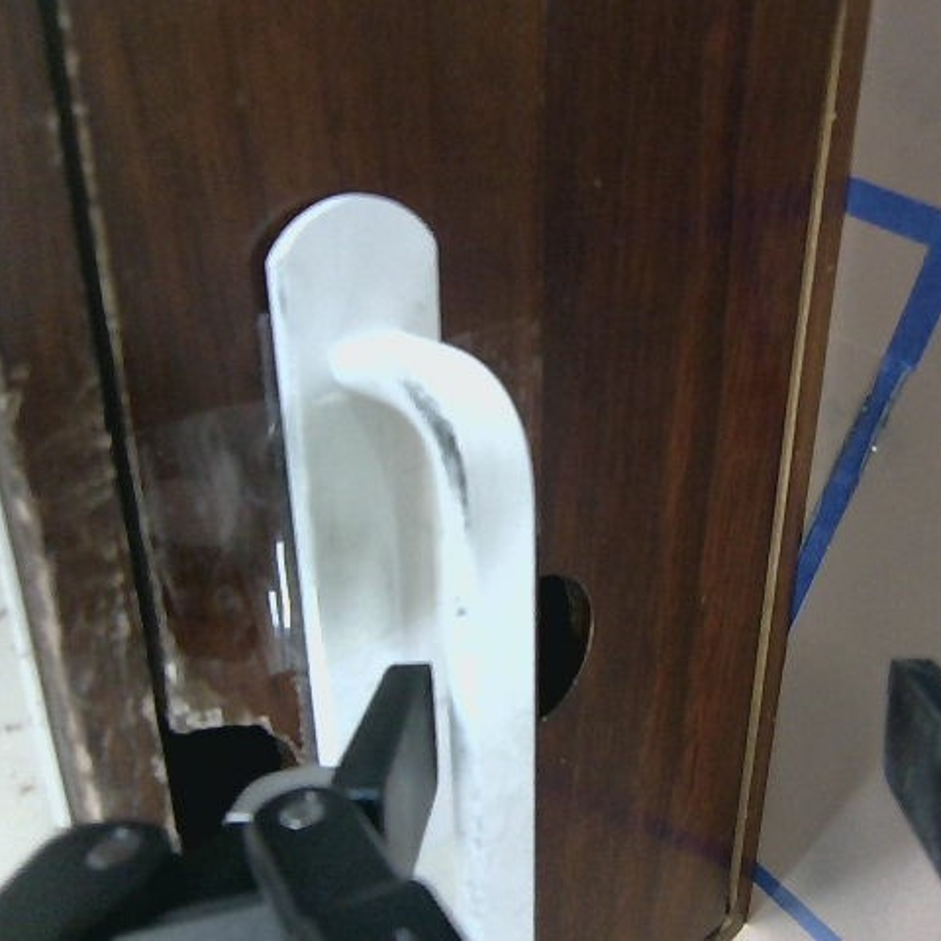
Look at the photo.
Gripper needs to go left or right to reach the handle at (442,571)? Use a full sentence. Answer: The lateral correction needed for the handle at (442,571) is to the left.
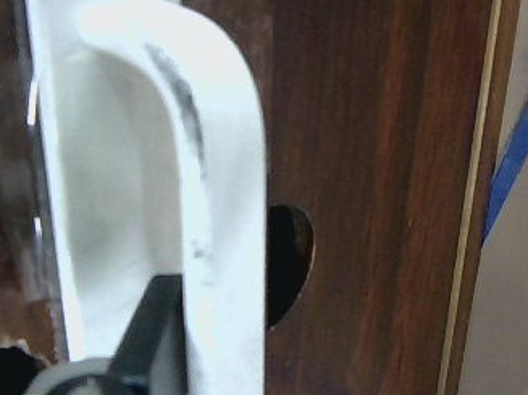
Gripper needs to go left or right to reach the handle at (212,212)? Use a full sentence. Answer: The lateral correction needed for the handle at (212,212) is to the left.
